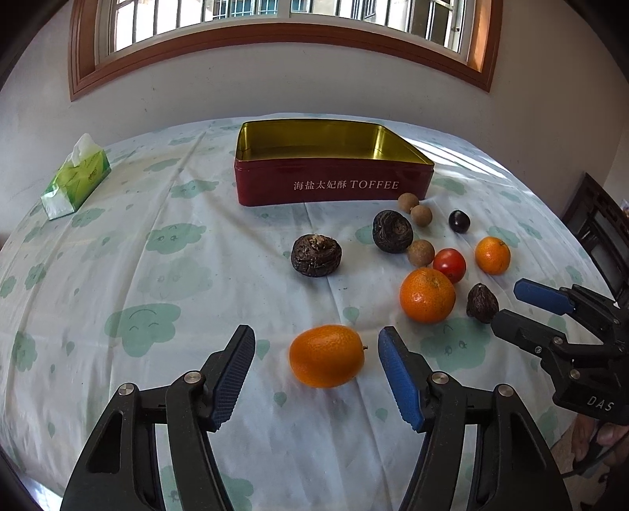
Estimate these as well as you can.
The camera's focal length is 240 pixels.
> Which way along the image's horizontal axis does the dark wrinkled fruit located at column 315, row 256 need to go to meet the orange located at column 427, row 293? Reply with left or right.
right
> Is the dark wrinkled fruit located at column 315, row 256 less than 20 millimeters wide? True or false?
false
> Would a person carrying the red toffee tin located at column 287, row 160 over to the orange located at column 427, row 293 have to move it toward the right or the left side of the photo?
right
